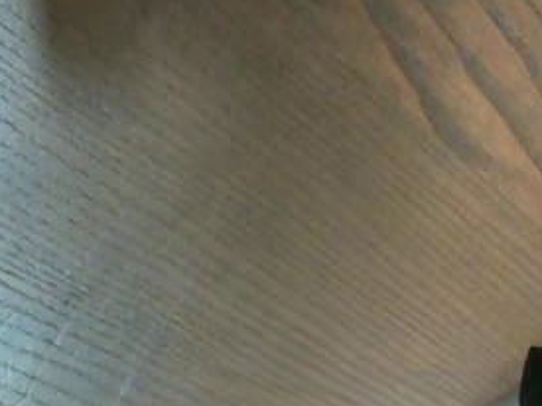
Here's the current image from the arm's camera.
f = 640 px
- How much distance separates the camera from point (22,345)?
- 20.1 cm.
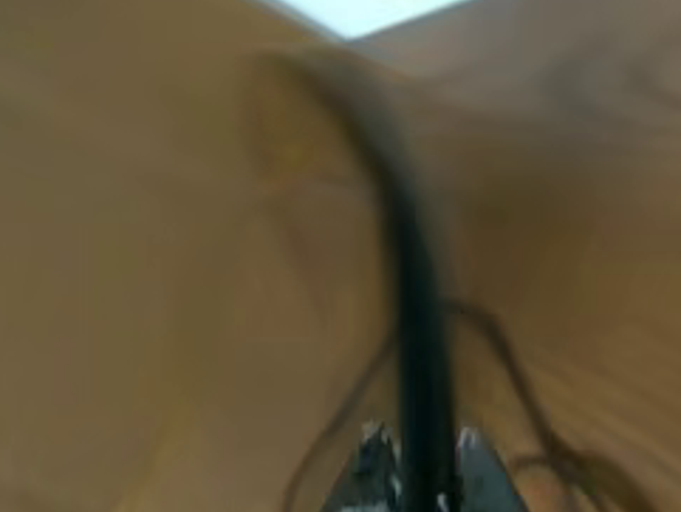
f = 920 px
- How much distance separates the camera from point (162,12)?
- 101.3 cm.
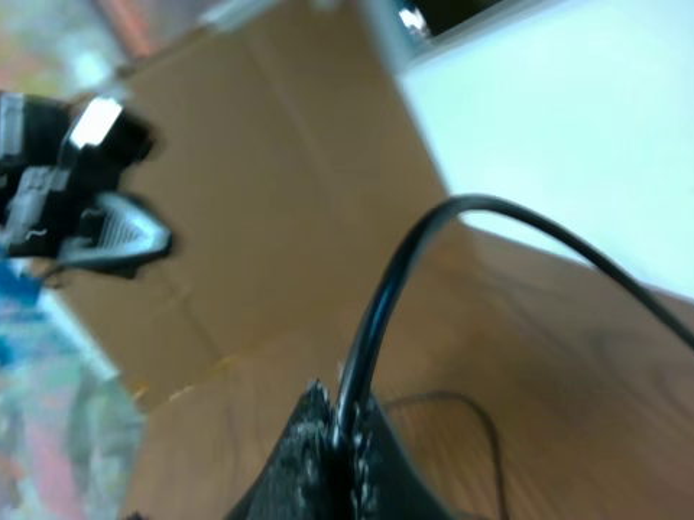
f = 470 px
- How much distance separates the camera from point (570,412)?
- 48.4 cm.
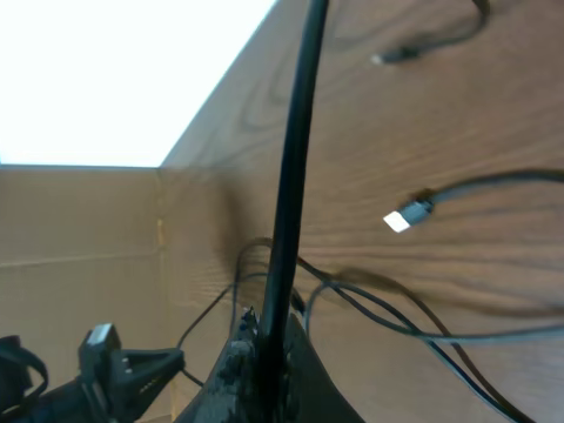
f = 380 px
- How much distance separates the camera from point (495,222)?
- 23.0 cm.
